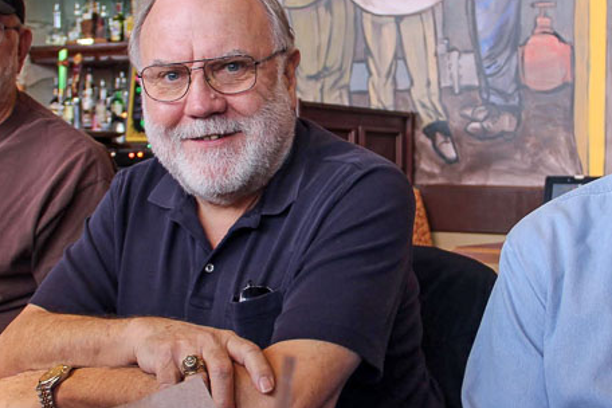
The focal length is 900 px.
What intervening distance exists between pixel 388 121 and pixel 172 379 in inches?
167

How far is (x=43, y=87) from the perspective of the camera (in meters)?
7.51

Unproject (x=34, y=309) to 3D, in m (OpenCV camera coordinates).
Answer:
(-0.50, 0.20, 1.73)

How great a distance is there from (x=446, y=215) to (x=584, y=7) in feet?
4.95

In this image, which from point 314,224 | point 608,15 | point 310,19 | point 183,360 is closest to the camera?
point 183,360

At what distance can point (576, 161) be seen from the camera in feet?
16.9

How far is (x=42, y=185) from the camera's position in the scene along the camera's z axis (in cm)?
221

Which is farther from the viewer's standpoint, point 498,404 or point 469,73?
point 469,73

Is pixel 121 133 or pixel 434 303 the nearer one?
pixel 434 303

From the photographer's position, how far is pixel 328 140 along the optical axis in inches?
71.2

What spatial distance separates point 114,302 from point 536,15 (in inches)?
159

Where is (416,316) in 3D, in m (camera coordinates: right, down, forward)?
(0.20, 0.20, 1.63)

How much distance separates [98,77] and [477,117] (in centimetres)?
334

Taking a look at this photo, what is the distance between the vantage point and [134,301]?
68.8 inches

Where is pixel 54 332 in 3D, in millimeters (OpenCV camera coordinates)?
(-428, 218, 1591)

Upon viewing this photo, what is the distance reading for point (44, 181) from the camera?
7.27ft

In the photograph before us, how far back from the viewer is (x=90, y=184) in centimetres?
222

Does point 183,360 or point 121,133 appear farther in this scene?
point 121,133

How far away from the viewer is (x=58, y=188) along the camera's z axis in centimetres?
220

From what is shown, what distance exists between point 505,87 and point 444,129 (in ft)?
1.54

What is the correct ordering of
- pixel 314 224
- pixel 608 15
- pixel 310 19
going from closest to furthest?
1. pixel 314 224
2. pixel 608 15
3. pixel 310 19

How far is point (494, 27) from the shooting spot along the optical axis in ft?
17.5

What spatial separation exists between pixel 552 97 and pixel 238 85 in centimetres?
382
